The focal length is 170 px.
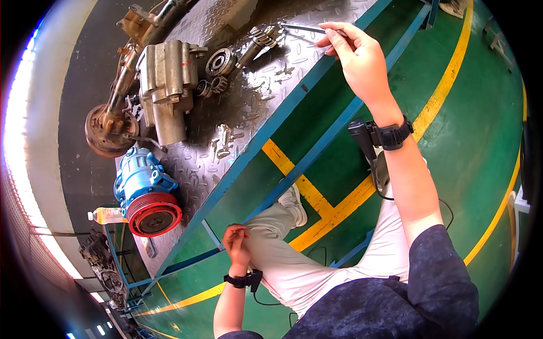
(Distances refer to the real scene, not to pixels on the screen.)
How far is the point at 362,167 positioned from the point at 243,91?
0.727 meters

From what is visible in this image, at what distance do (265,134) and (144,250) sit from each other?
26.68 inches

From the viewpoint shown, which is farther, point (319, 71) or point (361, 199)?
point (361, 199)

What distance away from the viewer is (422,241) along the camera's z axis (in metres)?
0.171

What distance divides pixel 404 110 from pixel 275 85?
2.813 feet

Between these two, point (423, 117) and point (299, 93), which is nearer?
point (299, 93)

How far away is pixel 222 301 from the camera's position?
348mm

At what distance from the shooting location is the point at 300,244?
918 millimetres

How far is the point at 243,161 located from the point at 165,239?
350 mm

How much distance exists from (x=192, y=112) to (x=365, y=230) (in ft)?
3.078

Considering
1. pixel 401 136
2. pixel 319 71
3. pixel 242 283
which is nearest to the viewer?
pixel 401 136

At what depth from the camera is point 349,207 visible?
82.2cm

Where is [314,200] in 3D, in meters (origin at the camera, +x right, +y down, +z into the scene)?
(0.242, 0.216, 0.913)

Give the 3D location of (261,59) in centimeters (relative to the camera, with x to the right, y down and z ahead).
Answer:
(-1.5, -18.1, 27.5)

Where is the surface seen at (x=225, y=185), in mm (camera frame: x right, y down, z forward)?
(-81, 45, 308)

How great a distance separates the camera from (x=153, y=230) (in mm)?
293

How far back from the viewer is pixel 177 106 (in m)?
0.301

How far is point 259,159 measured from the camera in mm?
1104

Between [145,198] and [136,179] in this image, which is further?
[136,179]

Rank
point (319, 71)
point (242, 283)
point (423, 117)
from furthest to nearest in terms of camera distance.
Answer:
1. point (423, 117)
2. point (242, 283)
3. point (319, 71)

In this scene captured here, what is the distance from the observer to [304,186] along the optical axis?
3.073 ft

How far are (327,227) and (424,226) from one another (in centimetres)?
73.2

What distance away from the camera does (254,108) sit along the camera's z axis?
27.2 cm
